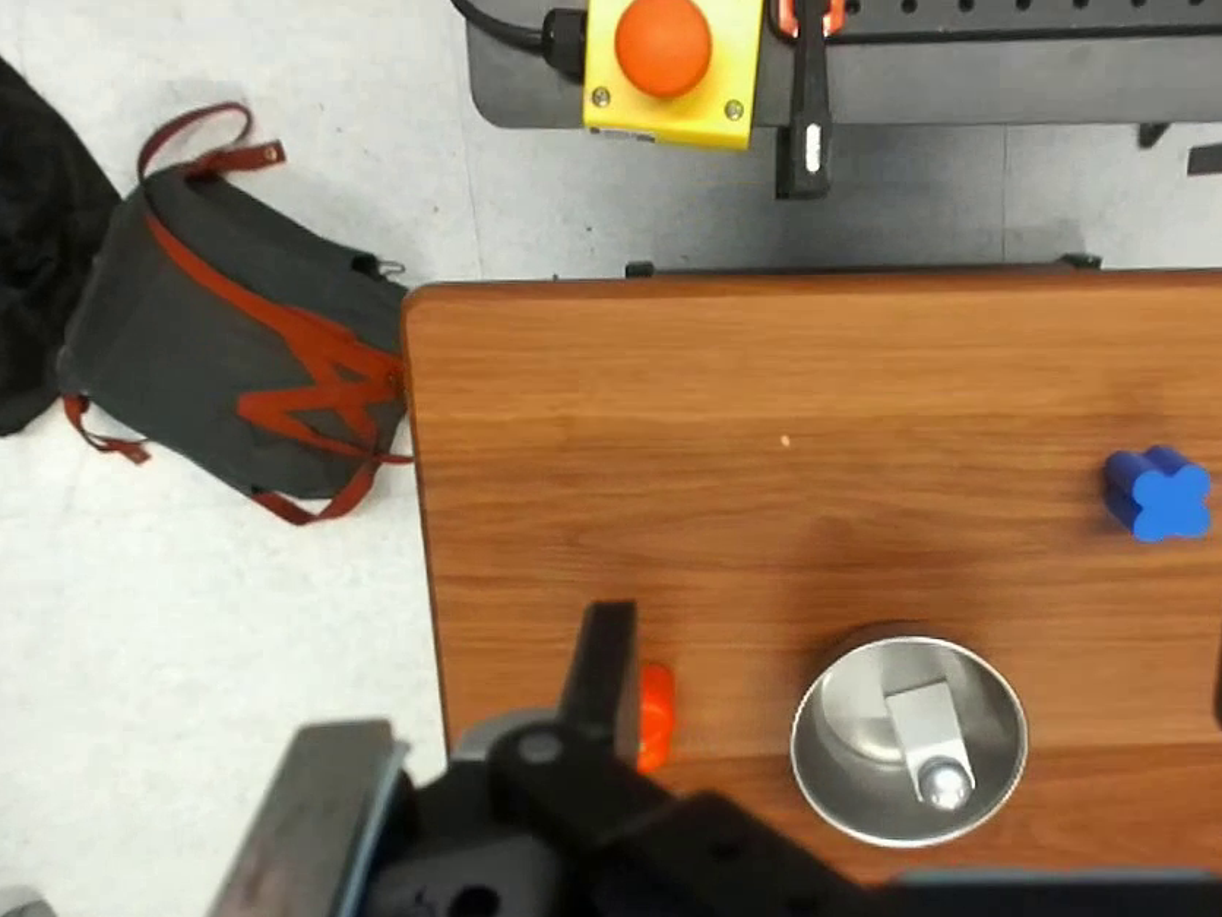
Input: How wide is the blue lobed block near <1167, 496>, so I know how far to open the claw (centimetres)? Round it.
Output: approx. 5 centimetres
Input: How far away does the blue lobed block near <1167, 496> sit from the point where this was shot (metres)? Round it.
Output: approx. 0.51 metres
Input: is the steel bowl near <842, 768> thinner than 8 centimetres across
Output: nope
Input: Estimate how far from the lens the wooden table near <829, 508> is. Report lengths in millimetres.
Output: approx. 558 millimetres
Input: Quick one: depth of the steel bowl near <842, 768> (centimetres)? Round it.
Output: approx. 60 centimetres
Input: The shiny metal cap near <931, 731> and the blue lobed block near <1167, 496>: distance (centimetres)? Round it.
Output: approx. 17 centimetres
